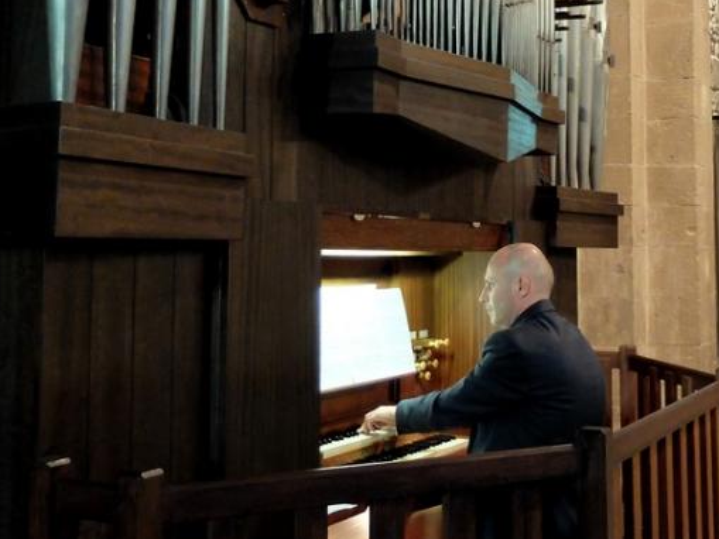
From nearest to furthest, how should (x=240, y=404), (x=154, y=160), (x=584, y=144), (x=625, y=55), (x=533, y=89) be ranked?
(x=154, y=160) → (x=240, y=404) → (x=533, y=89) → (x=584, y=144) → (x=625, y=55)

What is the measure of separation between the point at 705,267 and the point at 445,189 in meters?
4.14

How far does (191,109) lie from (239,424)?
757 millimetres

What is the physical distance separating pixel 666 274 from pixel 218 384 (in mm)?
4974

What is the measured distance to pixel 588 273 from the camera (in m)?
6.22

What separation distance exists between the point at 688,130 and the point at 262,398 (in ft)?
16.6

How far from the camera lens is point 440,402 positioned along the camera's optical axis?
255cm

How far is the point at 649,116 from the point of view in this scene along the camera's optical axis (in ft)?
21.0

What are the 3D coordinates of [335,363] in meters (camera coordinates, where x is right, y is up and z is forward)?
(-0.08, -0.32, 2.98)

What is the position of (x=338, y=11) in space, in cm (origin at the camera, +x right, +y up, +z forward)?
(-6, 70, 238)

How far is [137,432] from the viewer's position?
1.94 meters

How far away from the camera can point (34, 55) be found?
1.70 metres

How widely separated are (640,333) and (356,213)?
4.26 m

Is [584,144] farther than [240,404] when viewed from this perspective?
Yes

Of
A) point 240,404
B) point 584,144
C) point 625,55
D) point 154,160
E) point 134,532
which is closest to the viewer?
point 134,532

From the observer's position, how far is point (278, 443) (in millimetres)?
2255

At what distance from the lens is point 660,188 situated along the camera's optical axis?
6.35 metres

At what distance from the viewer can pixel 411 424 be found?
2636mm

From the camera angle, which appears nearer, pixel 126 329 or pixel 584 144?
pixel 126 329

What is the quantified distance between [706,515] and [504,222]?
1279 millimetres

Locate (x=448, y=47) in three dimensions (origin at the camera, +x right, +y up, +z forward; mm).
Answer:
(273, 683, 2680)

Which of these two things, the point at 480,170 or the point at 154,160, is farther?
the point at 480,170

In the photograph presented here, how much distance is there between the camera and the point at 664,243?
6356 millimetres
